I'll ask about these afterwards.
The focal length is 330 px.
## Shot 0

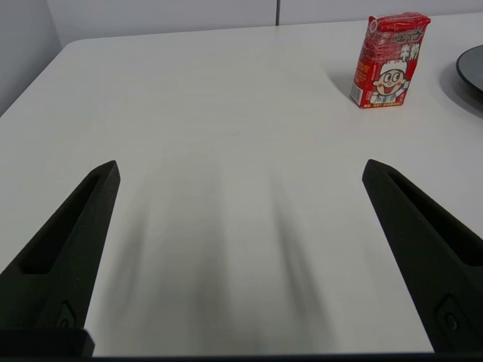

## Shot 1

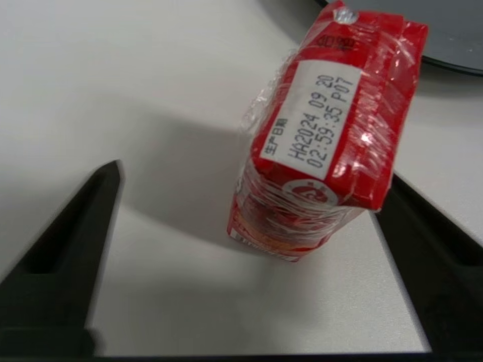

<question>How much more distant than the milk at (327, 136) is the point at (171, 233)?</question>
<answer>Roughly 7.4 cm farther from the camera.</answer>
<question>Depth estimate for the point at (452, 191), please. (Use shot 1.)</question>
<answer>I'd say 16.4 cm.</answer>
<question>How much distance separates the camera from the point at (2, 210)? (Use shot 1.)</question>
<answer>Roughly 14.8 cm.</answer>
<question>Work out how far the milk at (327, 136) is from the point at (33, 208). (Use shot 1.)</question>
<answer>They're about 14.3 cm apart.</answer>
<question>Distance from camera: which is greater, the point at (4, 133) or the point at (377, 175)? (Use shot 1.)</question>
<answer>The point at (4, 133).</answer>
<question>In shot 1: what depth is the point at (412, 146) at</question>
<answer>The depth is 17.1 cm.</answer>
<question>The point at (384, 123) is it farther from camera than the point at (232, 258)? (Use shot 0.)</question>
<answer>Yes</answer>
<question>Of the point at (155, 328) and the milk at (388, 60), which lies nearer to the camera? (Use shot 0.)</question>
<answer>The point at (155, 328) is closer.</answer>
